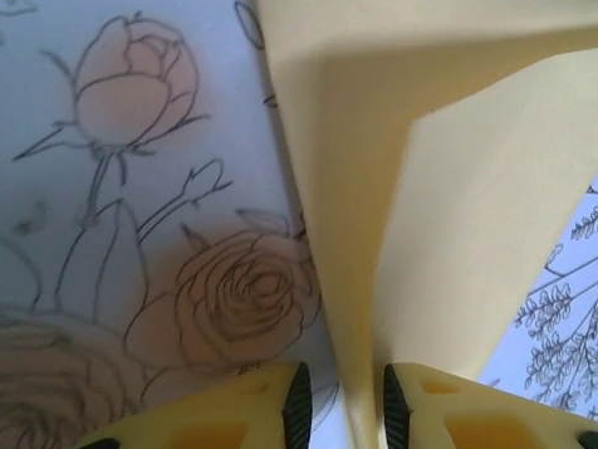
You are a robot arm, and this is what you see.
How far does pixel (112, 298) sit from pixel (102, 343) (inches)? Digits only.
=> 0.3
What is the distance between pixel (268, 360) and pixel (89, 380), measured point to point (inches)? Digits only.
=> 1.2
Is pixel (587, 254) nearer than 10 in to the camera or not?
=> yep
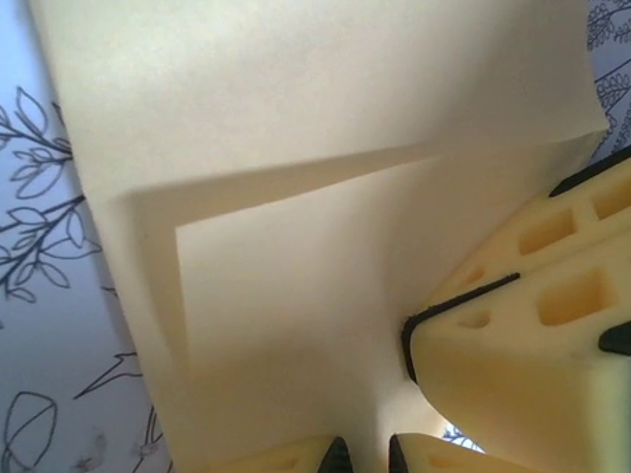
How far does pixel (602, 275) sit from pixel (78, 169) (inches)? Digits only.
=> 2.7
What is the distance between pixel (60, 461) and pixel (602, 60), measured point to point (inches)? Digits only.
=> 4.8
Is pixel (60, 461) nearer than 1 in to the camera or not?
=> nope
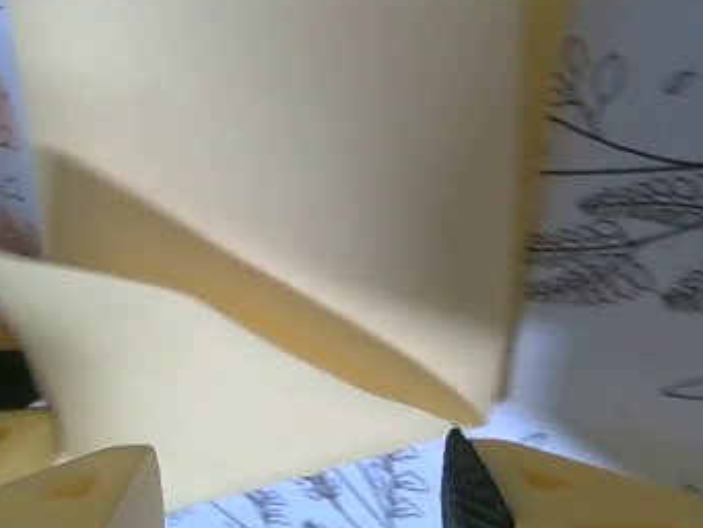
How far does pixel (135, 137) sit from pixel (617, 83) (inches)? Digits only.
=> 3.1
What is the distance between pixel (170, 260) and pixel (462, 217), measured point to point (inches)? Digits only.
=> 2.3
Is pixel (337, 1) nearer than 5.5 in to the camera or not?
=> yep
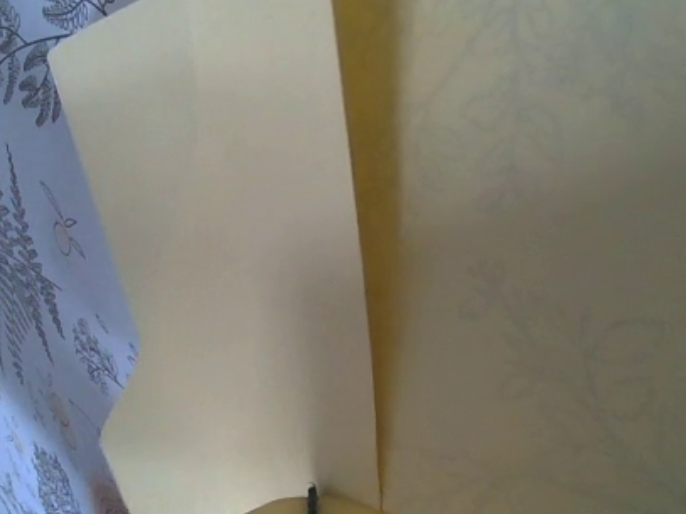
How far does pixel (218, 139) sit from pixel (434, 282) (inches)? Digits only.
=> 1.3
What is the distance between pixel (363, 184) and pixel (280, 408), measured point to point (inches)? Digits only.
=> 1.4
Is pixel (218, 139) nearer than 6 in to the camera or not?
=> yep
